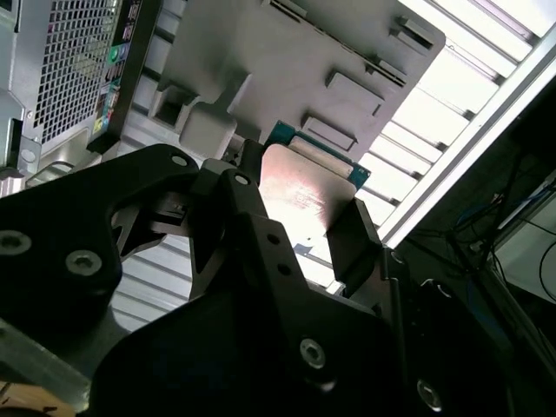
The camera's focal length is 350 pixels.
Input: What depth would a depth sensor at the camera report for point (511, 192)? Round it.
Output: ~1.22 metres
Input: I'd like the distance from the camera to point (280, 268). Round it.
Output: ~0.08 metres
Input: how far away is point (429, 98) from the camera in this shot
Round it.
Output: ~0.34 metres
Input: How far back from the lens is point (102, 129)? Round it.
Output: ~0.34 metres
Input: Out of point (493, 200) and point (71, 116), which is closer in?
Output: Point (71, 116)
